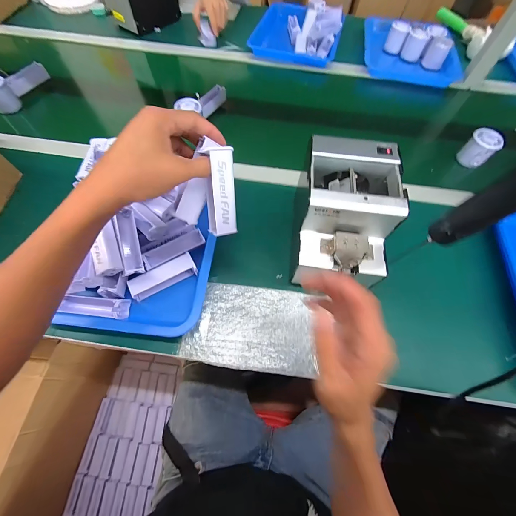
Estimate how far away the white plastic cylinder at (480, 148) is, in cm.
52.9
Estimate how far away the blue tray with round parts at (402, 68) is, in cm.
77.0
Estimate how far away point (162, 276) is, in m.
0.370
